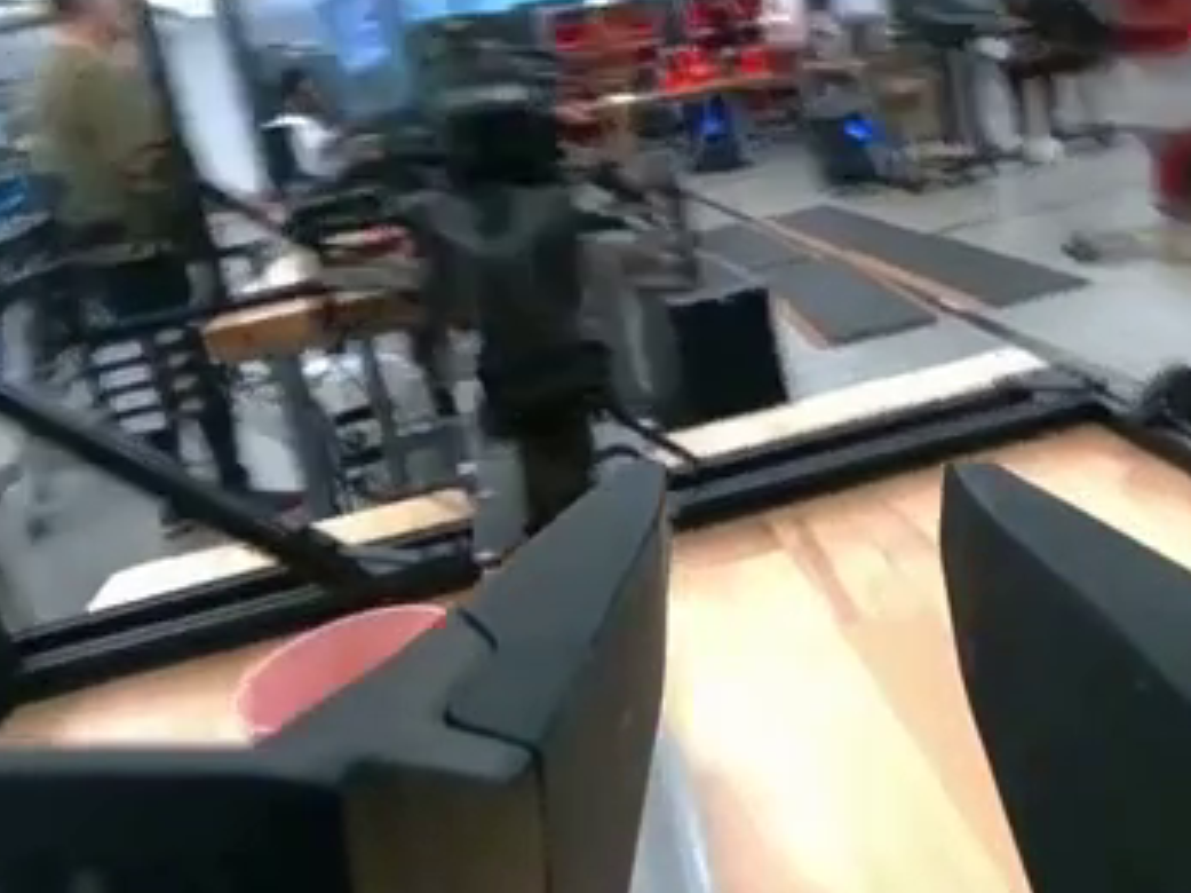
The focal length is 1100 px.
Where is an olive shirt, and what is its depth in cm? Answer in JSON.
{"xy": [97, 139], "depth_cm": 205.2}
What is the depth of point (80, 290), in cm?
212.5
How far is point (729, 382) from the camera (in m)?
2.83
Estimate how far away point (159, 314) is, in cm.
214.8
